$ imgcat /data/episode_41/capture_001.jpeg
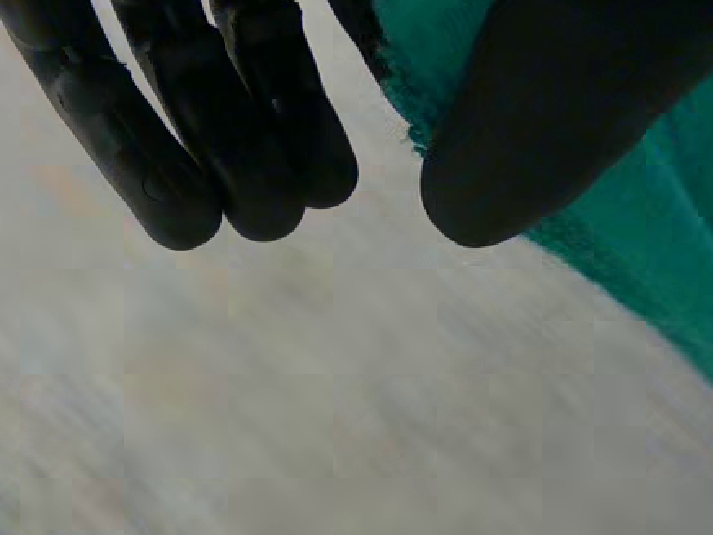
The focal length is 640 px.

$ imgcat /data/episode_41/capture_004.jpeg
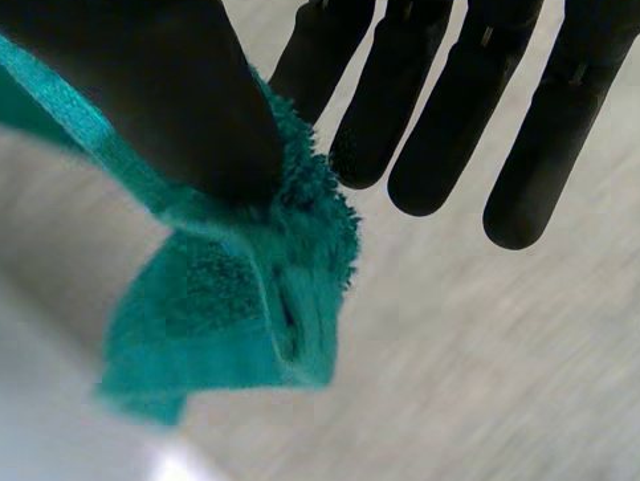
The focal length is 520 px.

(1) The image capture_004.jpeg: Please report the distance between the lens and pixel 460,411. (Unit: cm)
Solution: 53.2
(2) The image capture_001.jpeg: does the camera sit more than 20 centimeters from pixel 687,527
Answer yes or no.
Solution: yes
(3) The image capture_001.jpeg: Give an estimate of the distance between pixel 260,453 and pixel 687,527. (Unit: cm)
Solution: 33.8
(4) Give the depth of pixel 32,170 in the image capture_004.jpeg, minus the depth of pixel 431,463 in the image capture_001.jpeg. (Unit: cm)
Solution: -7.0
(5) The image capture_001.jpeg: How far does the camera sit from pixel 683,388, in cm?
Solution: 51.7
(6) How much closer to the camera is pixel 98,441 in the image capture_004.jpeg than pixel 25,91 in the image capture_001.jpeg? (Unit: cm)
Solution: 10.1
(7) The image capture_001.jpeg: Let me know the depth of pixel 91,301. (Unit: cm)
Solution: 54.4
